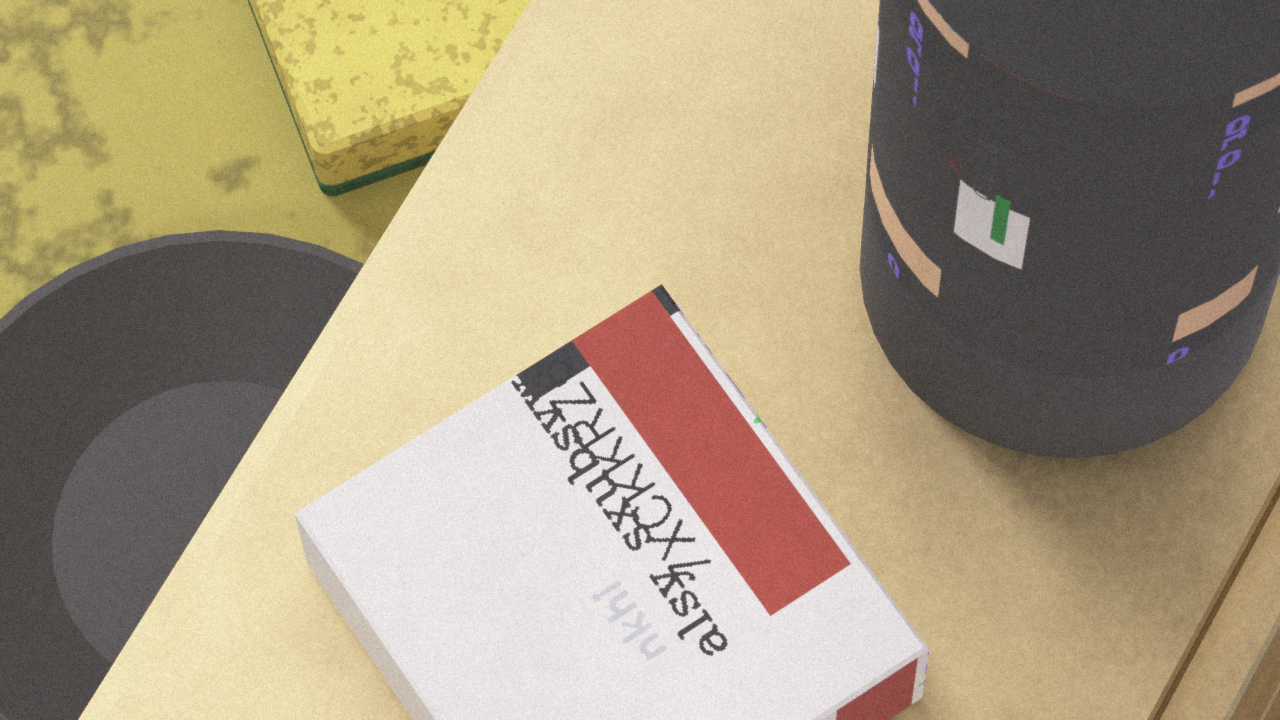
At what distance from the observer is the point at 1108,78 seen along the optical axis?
26.05 inches

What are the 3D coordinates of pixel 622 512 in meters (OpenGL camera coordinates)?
(-0.003, -0.027, -0.776)

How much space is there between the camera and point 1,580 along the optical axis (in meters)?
1.124

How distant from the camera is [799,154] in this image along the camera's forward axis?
0.833 m

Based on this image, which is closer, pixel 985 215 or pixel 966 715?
pixel 985 215

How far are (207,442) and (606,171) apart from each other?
335 millimetres

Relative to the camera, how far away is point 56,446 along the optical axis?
1.142 m

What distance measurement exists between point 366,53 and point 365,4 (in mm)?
14

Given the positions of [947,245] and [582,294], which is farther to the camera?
[582,294]

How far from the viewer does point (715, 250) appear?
0.826 m

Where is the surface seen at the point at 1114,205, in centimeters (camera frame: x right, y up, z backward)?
(7.5, 2.4, -70.4)

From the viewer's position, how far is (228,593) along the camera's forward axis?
802 mm

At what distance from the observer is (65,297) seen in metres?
1.140

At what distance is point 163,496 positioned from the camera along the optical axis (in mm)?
1140

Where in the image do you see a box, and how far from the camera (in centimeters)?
(610, 552), 77.3 centimeters

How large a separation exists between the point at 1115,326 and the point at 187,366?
0.446 metres

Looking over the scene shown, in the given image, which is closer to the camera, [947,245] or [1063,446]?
[947,245]

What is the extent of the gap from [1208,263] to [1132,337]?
0.026 meters
